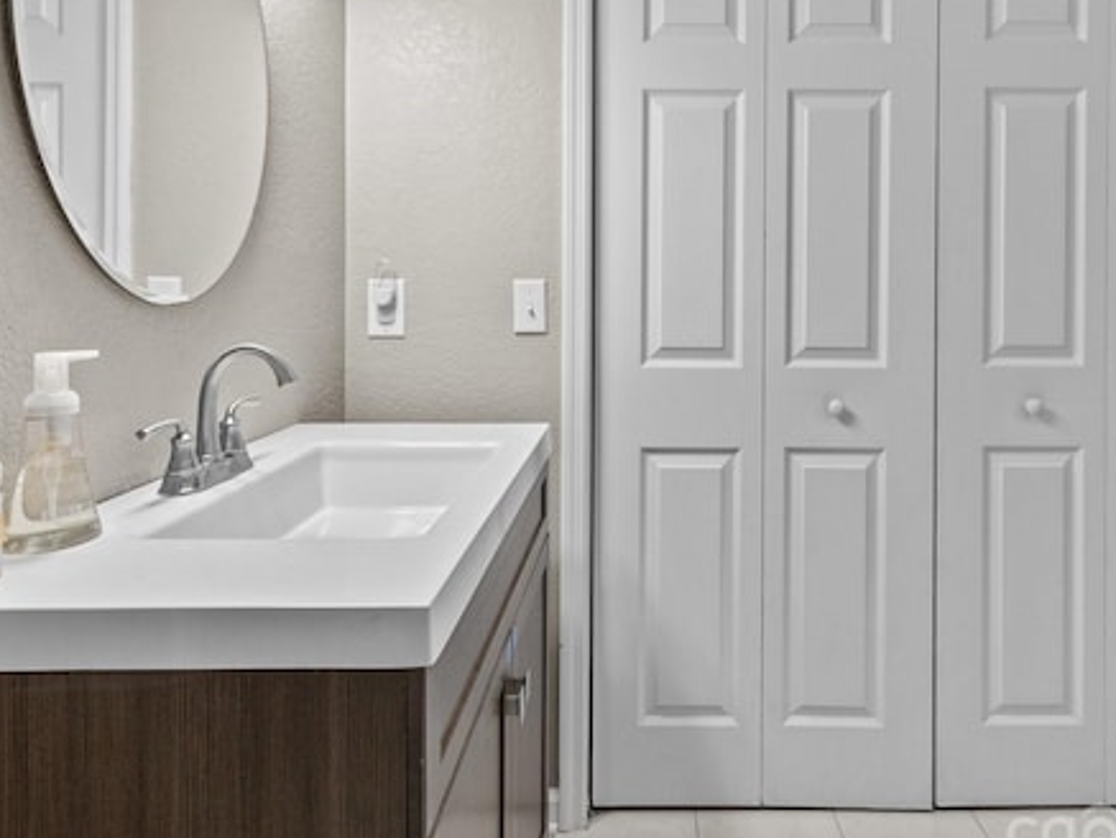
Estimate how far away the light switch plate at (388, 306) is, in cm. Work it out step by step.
Edges: (386, 275), (385, 338)
Real span ≈ 14.0 cm
Span in pixels = √((386 − 385)² + (338 − 275)²) = 63 px
Focal length ≈ 1010 px
Distance from the camera = focal length × real span / span in pixels = 1010 × 14.0 / 63 = 224.4 cm
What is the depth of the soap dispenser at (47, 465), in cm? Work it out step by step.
Edges: (54, 351), (52, 551)
Real span ≈ 20.5 cm
Span in pixels = √((54 − 52)² + (551 − 351)²) = 200 px
Distance from the camera = focal length × real span / span in pixels = 1010 × 20.5 / 200 = 103.5 cm
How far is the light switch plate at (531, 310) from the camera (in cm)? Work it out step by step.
Edges: (529, 277), (529, 335)
Real span ≈ 12.8 cm
Span in pixels = 335 − 277 = 58 px
Distance from the camera = focal length × real span / span in pixels = 1010 × 12.8 / 58 = 222.9 cm
